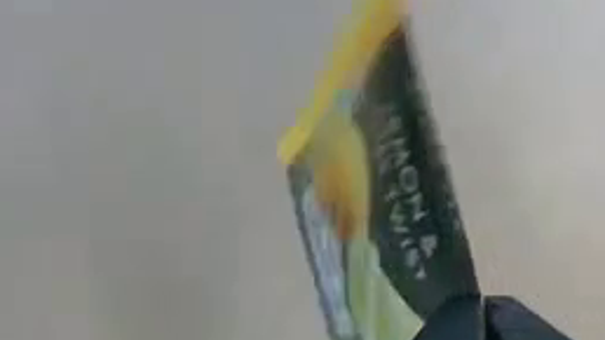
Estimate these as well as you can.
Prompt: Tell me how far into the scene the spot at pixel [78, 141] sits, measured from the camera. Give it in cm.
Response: approx. 23.9 centimetres

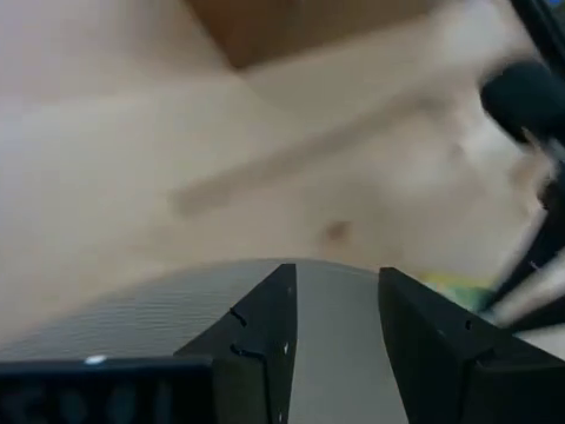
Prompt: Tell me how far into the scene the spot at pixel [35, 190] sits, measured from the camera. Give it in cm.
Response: approx. 12.6 centimetres

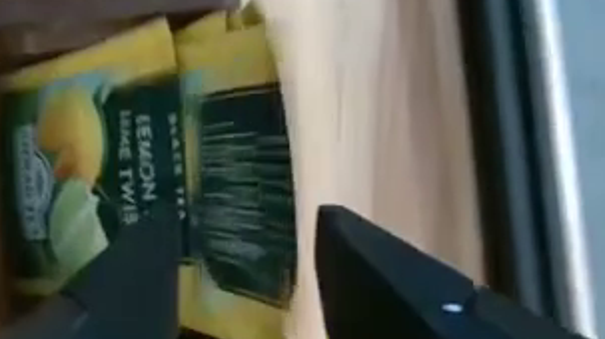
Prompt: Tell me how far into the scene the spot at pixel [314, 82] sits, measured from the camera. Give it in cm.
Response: approx. 22.8 centimetres

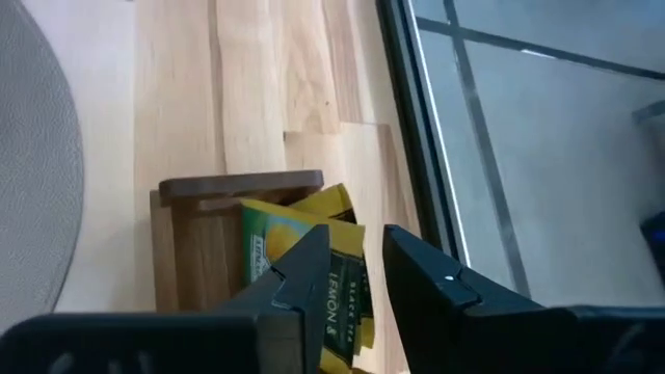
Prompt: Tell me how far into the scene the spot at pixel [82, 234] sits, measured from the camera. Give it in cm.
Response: approx. 16.8 centimetres

